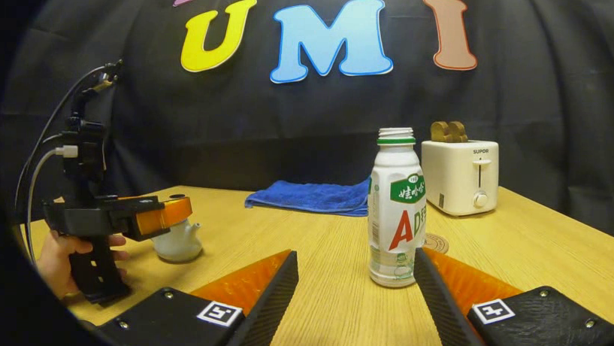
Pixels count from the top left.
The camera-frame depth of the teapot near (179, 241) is 0.304 metres.
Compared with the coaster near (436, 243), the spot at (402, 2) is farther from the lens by 0.184 metres.
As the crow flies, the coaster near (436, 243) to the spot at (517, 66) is 0.646 metres.
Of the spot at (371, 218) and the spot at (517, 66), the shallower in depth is the spot at (371, 218).
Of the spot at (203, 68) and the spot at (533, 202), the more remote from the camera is the spot at (203, 68).
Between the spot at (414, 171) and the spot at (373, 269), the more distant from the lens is the spot at (373, 269).
